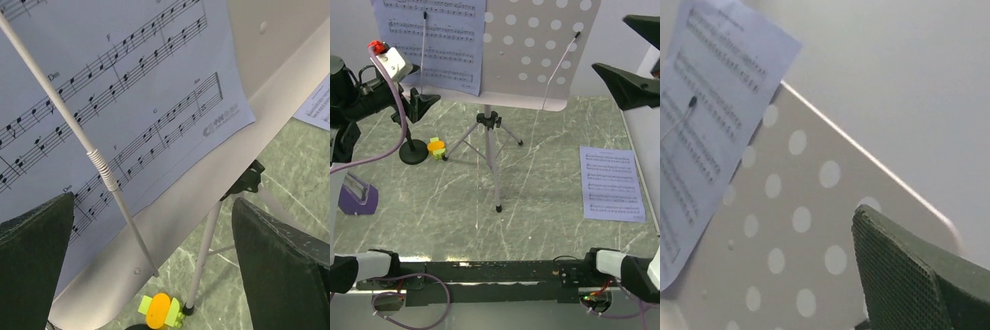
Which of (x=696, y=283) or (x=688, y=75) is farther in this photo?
(x=688, y=75)

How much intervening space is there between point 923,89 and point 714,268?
1.568ft

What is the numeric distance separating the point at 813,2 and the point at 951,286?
900 millimetres

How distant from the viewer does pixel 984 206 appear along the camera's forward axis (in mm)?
671

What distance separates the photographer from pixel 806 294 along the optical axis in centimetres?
32.6

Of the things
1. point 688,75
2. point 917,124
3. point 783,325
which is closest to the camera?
point 783,325

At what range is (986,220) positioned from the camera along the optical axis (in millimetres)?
669

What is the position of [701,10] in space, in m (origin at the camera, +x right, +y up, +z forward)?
(-0.132, 0.166, 0.451)

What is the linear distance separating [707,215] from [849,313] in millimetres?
182

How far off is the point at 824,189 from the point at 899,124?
18.25 inches

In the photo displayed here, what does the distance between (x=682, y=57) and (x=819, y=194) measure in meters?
0.26

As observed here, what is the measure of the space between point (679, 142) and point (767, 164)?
150 millimetres

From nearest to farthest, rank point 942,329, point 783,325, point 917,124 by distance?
point 942,329, point 783,325, point 917,124

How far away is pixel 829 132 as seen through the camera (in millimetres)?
329

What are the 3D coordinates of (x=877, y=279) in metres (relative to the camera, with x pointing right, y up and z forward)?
(0.014, -0.032, 0.126)

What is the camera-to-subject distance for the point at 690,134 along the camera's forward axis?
45.2 centimetres

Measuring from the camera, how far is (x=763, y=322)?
1.156ft

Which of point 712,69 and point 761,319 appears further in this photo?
point 712,69

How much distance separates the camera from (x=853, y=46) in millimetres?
836

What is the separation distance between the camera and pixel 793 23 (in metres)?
0.95

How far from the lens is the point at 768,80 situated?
0.38 meters

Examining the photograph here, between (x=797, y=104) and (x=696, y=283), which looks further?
(x=696, y=283)

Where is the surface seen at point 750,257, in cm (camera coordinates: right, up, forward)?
(-6.5, -8.0, 37.2)
